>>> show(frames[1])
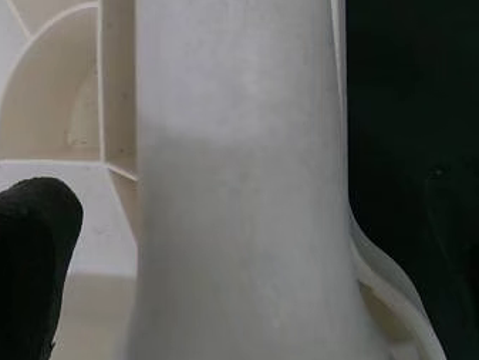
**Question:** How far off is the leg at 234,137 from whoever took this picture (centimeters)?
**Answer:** 8.8

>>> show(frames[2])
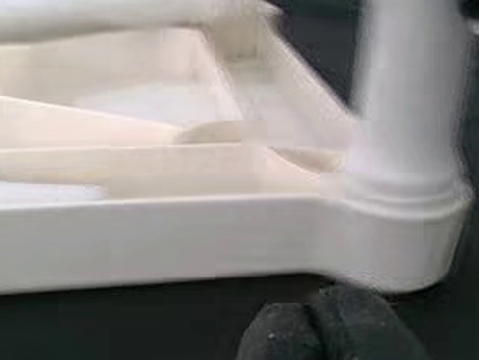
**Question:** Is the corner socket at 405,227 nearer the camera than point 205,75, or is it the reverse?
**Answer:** corner socket at 405,227

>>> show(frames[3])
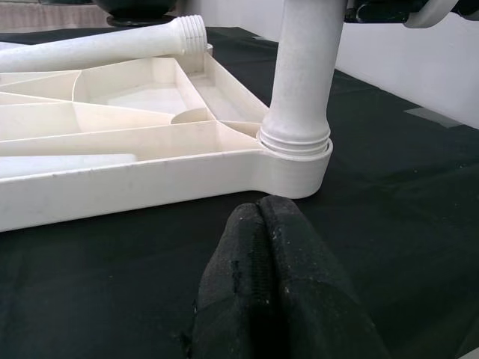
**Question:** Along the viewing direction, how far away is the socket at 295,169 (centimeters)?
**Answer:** 21.6

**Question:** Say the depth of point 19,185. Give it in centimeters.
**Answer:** 17.2

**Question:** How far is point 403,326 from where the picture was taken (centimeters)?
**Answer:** 15.7

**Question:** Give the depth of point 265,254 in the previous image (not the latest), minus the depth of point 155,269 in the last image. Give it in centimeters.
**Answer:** 8.2

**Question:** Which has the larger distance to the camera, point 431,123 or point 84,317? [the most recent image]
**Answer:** point 431,123

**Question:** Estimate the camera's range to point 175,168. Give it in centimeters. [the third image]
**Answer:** 19.8

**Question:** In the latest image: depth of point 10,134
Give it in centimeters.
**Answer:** 24.1

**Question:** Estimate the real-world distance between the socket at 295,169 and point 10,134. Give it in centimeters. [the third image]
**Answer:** 22.7

